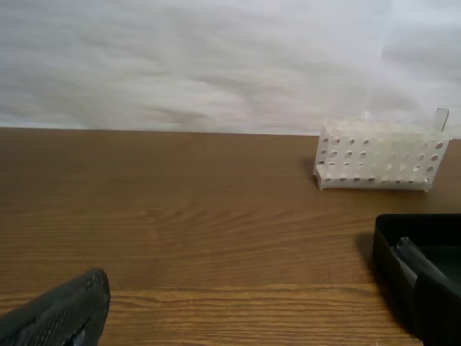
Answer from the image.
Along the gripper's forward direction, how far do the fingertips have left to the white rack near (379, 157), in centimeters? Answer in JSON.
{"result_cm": 36.4}
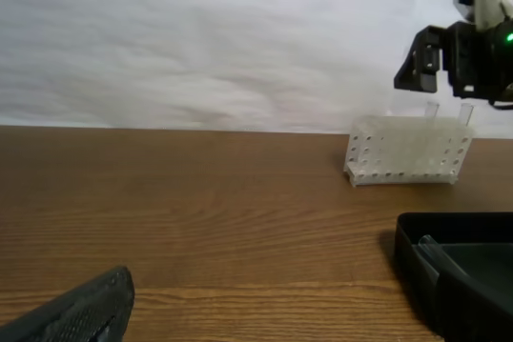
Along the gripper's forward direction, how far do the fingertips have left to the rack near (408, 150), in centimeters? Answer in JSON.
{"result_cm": 36.7}
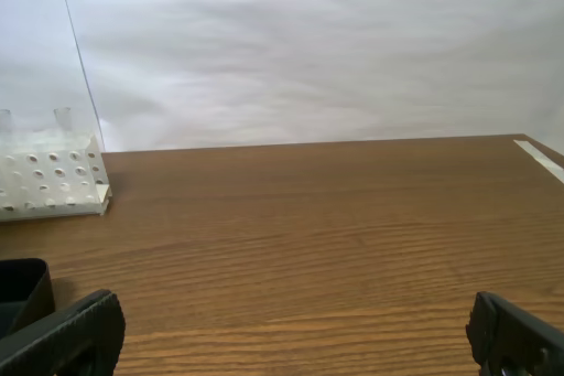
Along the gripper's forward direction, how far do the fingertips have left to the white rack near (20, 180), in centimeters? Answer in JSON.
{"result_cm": 29.0}
